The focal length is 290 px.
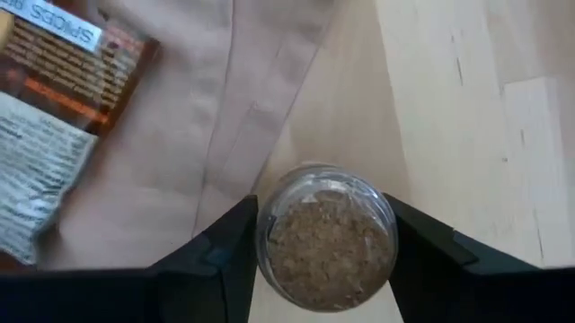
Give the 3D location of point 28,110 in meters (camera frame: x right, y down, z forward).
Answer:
(-0.102, -0.020, 0.114)

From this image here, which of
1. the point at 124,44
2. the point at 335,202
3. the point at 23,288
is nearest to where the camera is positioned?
the point at 23,288

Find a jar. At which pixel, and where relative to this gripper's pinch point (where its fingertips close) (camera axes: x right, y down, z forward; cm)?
(325, 235), offset (-0.1, 0.0, -3.6)

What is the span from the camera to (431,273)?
0.068 m

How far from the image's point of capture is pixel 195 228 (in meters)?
0.127

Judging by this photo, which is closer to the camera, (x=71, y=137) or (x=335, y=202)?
(x=335, y=202)

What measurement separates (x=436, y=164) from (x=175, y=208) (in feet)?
0.381

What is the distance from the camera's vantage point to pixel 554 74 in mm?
129

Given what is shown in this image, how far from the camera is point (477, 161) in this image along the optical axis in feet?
0.425

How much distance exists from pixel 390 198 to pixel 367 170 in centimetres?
2.9

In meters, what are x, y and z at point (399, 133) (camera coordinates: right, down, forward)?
(0.050, -0.012, 0.129)

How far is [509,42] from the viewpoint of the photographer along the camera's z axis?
129 millimetres

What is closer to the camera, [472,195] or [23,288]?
[23,288]

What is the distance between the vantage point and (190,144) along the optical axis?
0.125m

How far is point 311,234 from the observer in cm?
7.3

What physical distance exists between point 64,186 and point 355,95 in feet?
0.418

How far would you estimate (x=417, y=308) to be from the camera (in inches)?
2.94

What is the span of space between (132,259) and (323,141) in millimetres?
96
